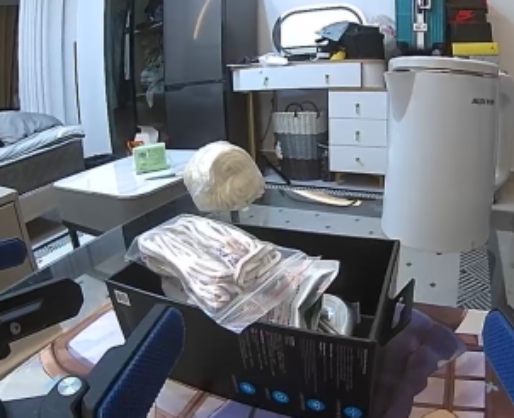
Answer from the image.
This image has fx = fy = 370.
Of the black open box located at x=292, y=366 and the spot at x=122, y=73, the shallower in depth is the black open box located at x=292, y=366.
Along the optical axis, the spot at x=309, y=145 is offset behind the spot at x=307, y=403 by 6.5 feet.
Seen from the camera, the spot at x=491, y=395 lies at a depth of 0.6 feet.
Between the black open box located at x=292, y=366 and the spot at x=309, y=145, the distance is 6.8 feet.
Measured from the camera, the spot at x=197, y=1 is 7.0 feet away.
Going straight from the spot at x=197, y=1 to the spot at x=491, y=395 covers 8.3 feet.
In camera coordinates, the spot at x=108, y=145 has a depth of 10.0 feet.
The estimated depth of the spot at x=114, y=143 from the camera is 9.8 feet.
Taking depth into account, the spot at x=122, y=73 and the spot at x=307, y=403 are 10.1 feet apart.
